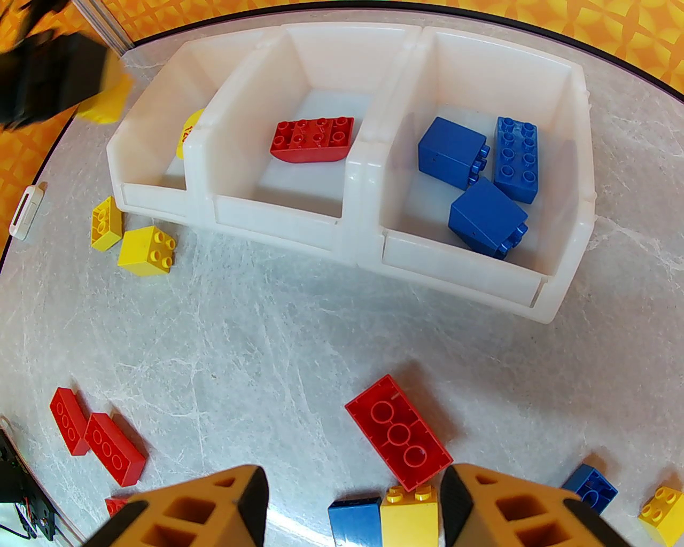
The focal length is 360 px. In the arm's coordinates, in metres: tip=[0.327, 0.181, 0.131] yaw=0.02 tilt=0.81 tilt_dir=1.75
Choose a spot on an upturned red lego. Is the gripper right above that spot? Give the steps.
Upturned red lego: at (397, 438)
Spot straight below the gripper: (381, 438)
Offset right in the image ≈ 0.009 m
Offset up in the image ≈ 0.000 m
Image right, in the arm's axes = (cos(yaw), sin(yaw)) = (cos(0.02), sin(0.02)) = (1.000, 0.020)
Image up, in the arm's axes = (-sin(yaw), cos(yaw)) = (-0.020, 1.000)
Move = offset right * image right + offset up * image up = 0.009 * (1.000, 0.020) + 0.000 * (-0.020, 1.000) = (0.009, 0.000) m
Goal = tip + move = (0.327, 0.181) + (0.009, 0.000) = (0.336, 0.181) m
Length of the move = sqrt(0.009^2 + 0.000^2) = 0.009 m
Lined up (within 0.02 m)? 0.009 < 0.02, so yes
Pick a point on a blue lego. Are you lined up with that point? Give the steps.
Blue lego: at (354, 523)
Spot straight below the gripper: (381, 438)
Offset right in the image ≈ -0.017 m
Offset up in the image ≈ -0.056 m
Image right, in the arm's axes = (cos(yaw), sin(yaw)) = (cos(0.02), sin(0.02)) = (1.000, 0.020)
Image up, in the arm's axes = (-sin(yaw), cos(yaw)) = (-0.020, 1.000)
Move = offset right * image right + offset up * image up = -0.017 * (1.000, 0.020) + (-0.056) * (-0.020, 1.000) = (-0.016, -0.056) m
Goal = tip + move = (0.327, 0.181) + (-0.016, -0.056) = (0.311, 0.125) m
Length of the move = sqrt((-0.016)^2 + (-0.056)^2) = 0.058 m
Lined up (within 0.02 m)? 0.058 >= 0.02, so no
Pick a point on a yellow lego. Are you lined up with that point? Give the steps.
Yellow lego: at (409, 511)
Spot straight below the gripper: (381, 438)
Offset right in the image ≈ 0.016 m
Offset up in the image ≈ -0.042 m
Image right, in the arm's axes = (cos(yaw), sin(yaw)) = (cos(0.02), sin(0.02)) = (1.000, 0.020)
Image up, in the arm's axes = (-sin(yaw), cos(yaw)) = (-0.020, 1.000)
Move = offset right * image right + offset up * image up = 0.016 * (1.000, 0.020) + (-0.042) * (-0.020, 1.000) = (0.017, -0.042) m
Goal = tip + move = (0.327, 0.181) + (0.017, -0.042) = (0.344, 0.139) m
Length of the move = sqrt(0.017^2 + (-0.042)^2) = 0.045 m
Lined up (within 0.02 m)? 0.045 >= 0.02, so no
